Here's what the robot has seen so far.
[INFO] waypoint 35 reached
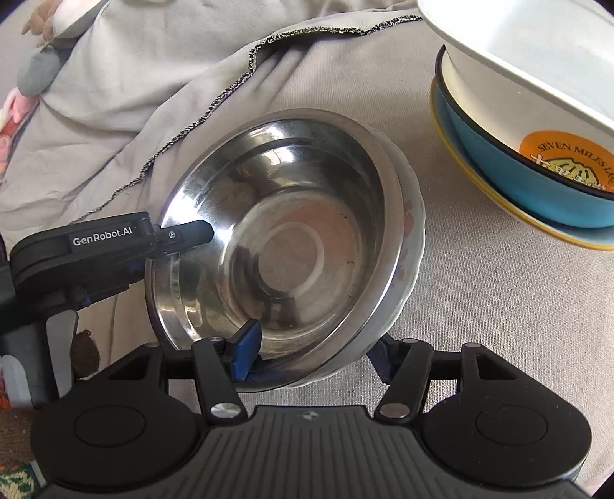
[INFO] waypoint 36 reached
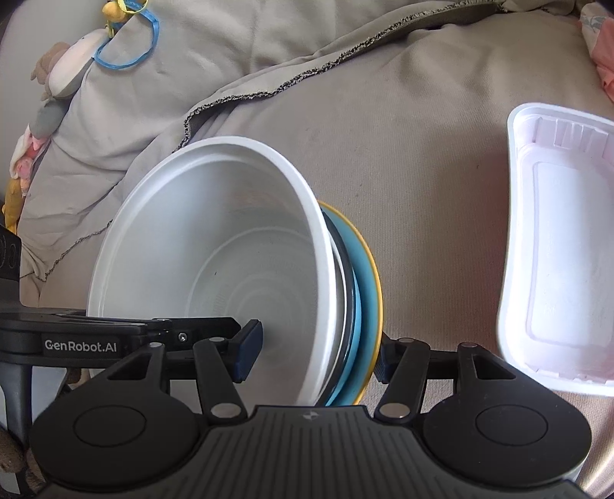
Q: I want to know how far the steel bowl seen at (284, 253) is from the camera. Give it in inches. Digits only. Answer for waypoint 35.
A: 6.7
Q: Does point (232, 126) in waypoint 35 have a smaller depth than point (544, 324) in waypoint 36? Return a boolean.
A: false
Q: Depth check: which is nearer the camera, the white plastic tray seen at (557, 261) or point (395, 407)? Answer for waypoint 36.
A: point (395, 407)
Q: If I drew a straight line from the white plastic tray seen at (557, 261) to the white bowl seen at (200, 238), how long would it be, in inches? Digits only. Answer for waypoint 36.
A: 8.2
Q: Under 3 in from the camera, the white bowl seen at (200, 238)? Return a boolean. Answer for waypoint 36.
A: false
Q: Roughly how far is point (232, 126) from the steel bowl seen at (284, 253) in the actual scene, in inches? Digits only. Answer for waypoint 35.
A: 8.8
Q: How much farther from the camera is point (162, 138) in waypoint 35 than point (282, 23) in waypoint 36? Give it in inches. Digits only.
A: 2.7
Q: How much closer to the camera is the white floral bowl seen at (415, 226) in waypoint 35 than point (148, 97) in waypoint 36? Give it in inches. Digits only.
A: 12.8
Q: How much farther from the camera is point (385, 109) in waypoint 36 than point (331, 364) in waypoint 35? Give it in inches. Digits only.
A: 5.3
